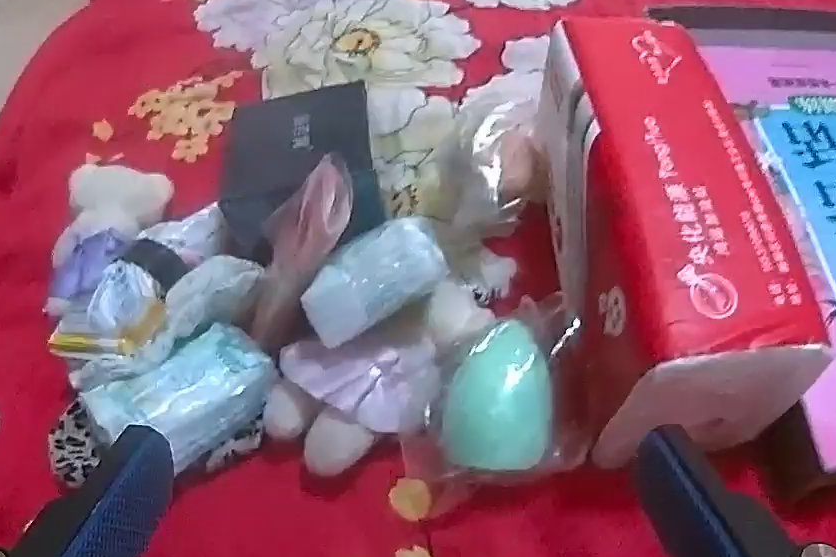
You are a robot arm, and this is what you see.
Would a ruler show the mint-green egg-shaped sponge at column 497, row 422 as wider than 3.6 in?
Nope.

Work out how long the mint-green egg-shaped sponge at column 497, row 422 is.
2.1 in.

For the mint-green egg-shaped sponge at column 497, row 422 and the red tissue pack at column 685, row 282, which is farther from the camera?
The mint-green egg-shaped sponge.

